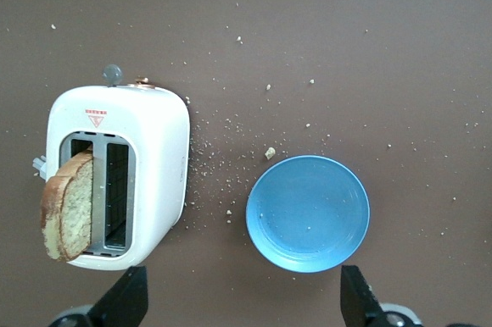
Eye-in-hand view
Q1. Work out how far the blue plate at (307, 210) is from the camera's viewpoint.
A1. About 0.543 m

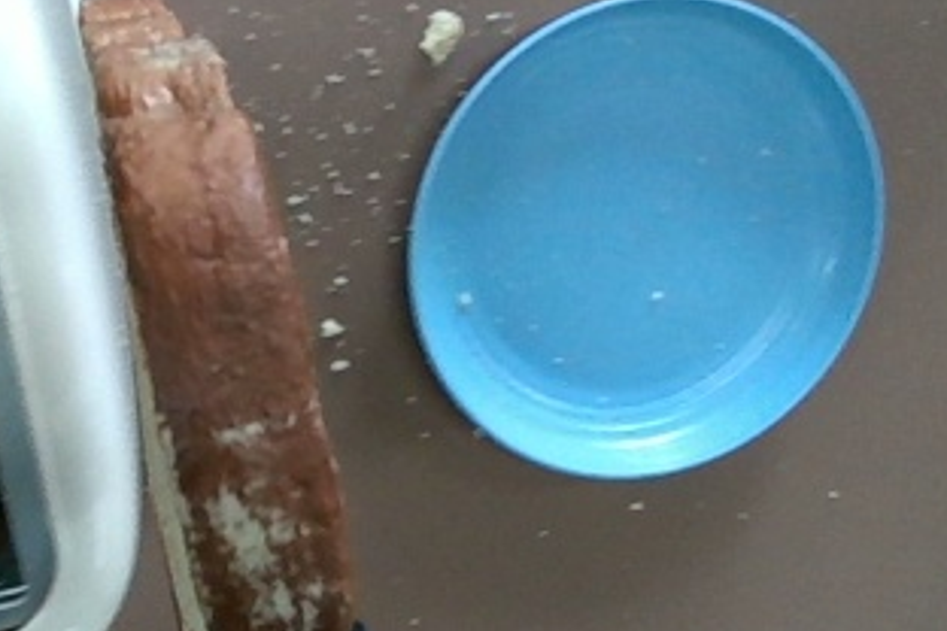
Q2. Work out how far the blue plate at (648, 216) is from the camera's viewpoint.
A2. About 0.477 m

